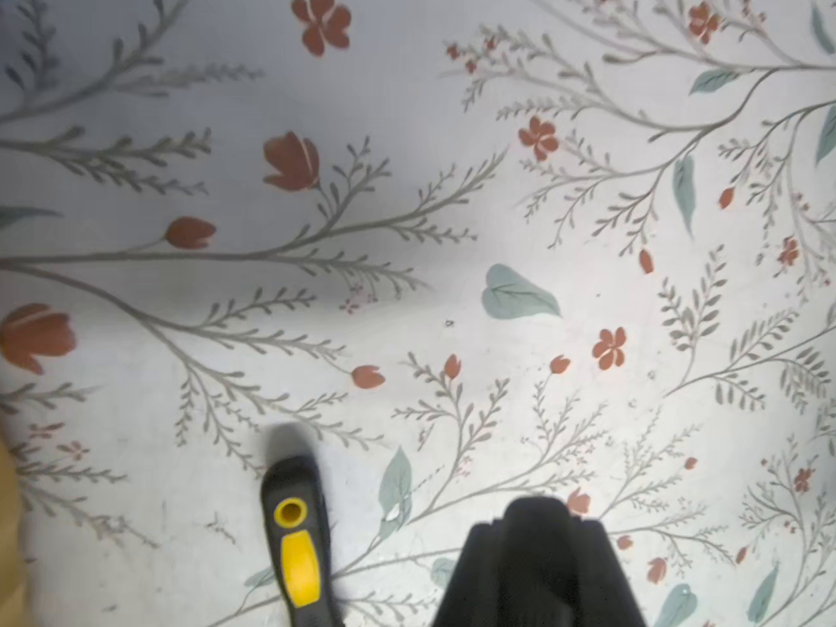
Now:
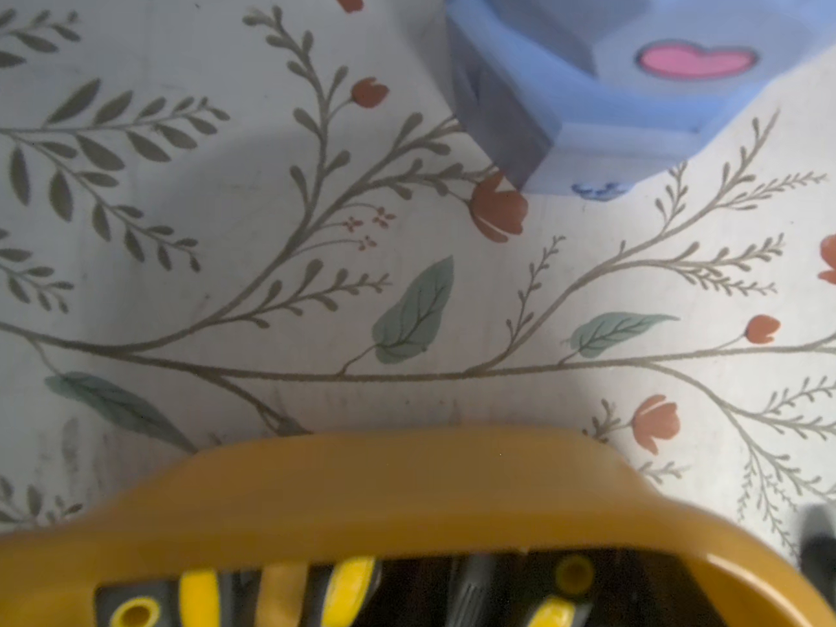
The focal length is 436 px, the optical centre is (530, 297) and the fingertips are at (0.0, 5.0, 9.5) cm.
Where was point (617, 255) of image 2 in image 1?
out of view
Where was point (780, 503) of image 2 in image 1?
[235, 424]
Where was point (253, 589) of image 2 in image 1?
out of view
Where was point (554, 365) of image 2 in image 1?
out of view
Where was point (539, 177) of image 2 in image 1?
out of view
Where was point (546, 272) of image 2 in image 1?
out of view
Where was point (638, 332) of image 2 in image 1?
out of view
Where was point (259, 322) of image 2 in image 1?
out of view
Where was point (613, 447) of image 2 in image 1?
out of view
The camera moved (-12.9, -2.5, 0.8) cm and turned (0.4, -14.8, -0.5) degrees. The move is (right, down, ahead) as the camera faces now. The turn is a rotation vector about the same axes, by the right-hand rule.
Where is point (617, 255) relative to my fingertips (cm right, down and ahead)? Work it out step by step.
In image 1: out of view, so can't triangulate
Estimated depth: about 12.3 cm
Right of the camera = (x - centre x) * depth / focal length = (617 - 530) * 12.3 / 436 = 2.5 cm
Down from the camera = (y - centre y) * depth / focal length = (255 - 297) * 12.3 / 436 = -1.2 cm
Offset = (right, down, depth) - fingertips = (2.5, -1.2, 12.3) - (0.0, 5.0, 9.5) = (2.5, -6.2, 2.8) cm
Between the fingers? no
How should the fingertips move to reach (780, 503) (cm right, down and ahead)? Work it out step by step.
In image 1: (235, 424)
Lens distortion: small
With the camera's turn undone = (235, 424) rotated by (-0.4, 14.8, 0.5) degrees = (376, 410)
Parallax in x = 376 - 780 = -404 px
Pixels from centre = 376 - 530 = -154 px
Depth = (focal length * move right - pixels from centre * move ahead) / parallax = (436 * (-12.9) - (-154) * 0.8) / (-404) = (-5624.4 - (-123.2)) / (-404) = -5501.2 / (-404) = 13.6 cm
Right of the camera: about 7.8 cm
Down from the camera: about 6.0 cm
Offset = (right, down, depth) - fingertips = (7.8, 6.0, 13.6) - (0.0, 5.0, 9.5) = (7.8, 1.0, 4.1) cm
Between the fingers? no
